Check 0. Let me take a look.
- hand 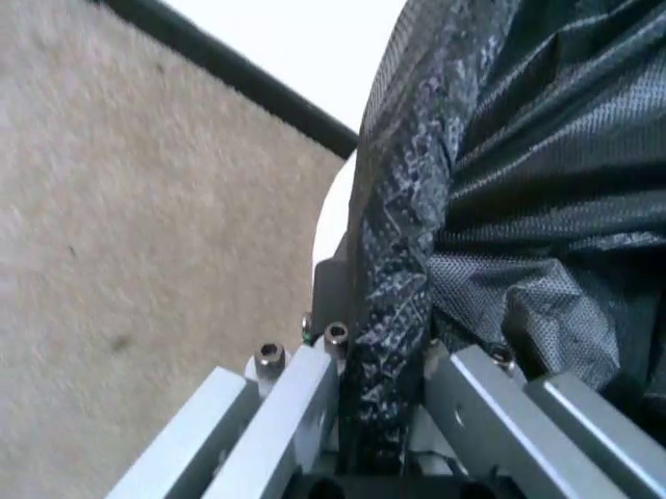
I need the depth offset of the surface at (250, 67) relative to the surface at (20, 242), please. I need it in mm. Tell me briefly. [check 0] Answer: 154 millimetres behind.
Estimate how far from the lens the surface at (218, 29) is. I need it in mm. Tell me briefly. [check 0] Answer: Somewhere near 454 millimetres.
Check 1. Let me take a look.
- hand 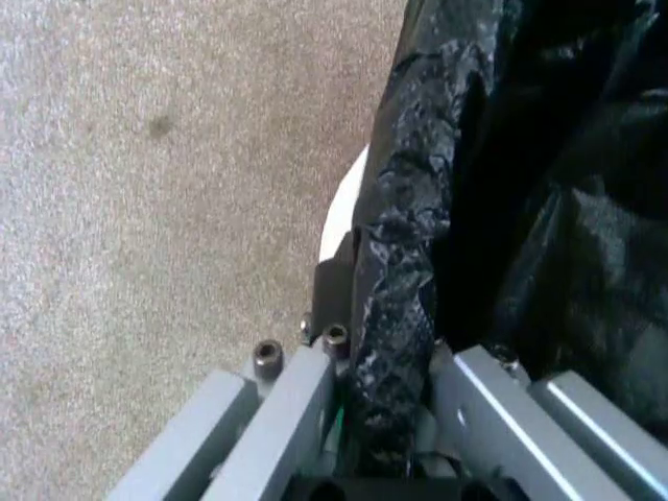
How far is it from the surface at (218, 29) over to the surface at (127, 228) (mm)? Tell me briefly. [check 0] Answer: roughly 230 millimetres
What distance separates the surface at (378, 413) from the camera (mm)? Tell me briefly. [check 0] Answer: Maybe 85 millimetres.
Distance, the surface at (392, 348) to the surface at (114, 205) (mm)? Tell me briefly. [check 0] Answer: Around 420 millimetres.
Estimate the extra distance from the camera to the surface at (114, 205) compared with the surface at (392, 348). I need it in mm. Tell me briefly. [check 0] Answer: Around 313 millimetres deeper.
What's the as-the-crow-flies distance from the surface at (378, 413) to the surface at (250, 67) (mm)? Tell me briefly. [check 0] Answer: approx 489 millimetres
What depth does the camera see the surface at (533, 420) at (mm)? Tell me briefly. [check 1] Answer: Close to 68 millimetres.
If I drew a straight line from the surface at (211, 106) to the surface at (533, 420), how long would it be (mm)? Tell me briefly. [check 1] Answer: Close to 288 millimetres.
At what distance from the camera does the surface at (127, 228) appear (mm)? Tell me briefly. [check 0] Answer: About 399 millimetres.
